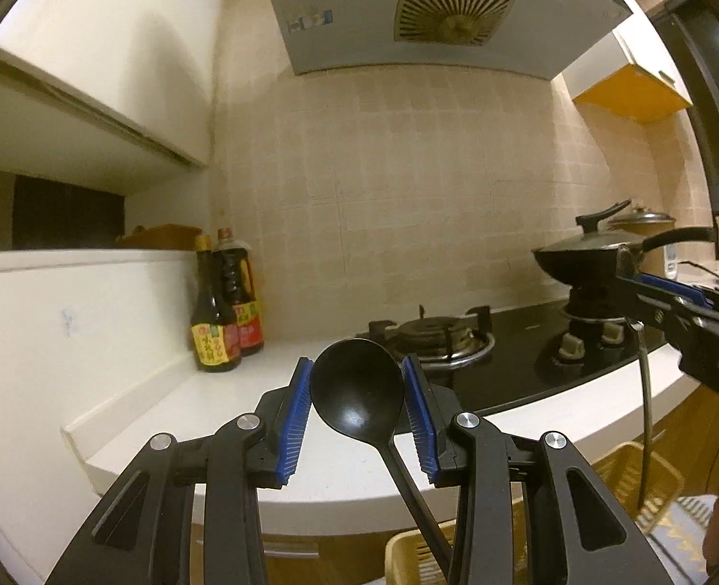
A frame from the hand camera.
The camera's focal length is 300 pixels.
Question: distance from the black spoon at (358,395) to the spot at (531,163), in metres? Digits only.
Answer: 0.933

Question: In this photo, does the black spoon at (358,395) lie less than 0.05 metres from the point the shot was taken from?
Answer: No.

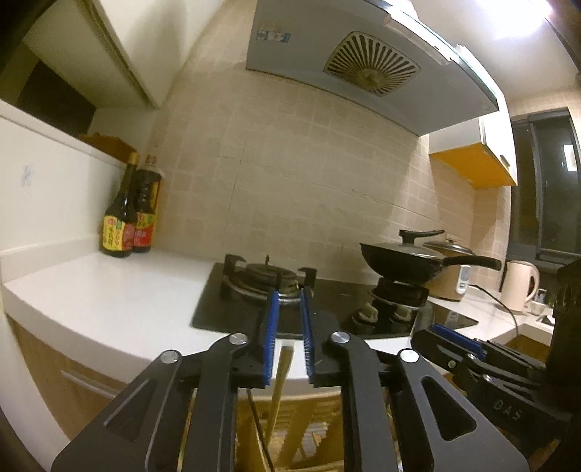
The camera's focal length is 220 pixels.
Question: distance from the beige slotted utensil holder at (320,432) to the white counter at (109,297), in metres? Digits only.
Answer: 0.336

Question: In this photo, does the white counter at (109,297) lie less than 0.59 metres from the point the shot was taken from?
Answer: Yes.

